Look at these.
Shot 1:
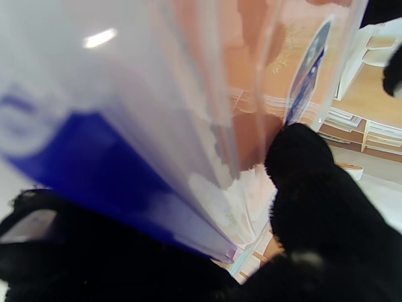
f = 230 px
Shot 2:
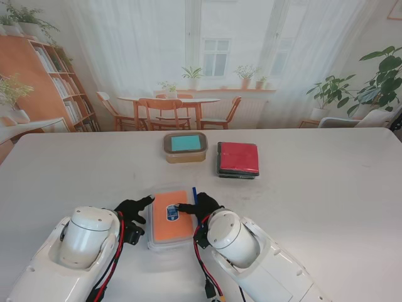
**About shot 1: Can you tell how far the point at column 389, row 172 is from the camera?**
Approximately 59.5 cm.

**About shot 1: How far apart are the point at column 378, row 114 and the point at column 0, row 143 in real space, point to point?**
Approximately 80.5 cm.

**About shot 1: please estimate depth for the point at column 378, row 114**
Approximately 67.0 cm.

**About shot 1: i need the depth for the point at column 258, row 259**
Approximately 51.1 cm.

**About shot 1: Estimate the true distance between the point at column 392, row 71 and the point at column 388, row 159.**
Approximately 61.0 cm.

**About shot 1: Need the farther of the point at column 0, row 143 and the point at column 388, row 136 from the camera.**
The point at column 388, row 136.

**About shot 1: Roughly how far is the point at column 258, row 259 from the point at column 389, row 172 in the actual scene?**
Approximately 37.3 cm.

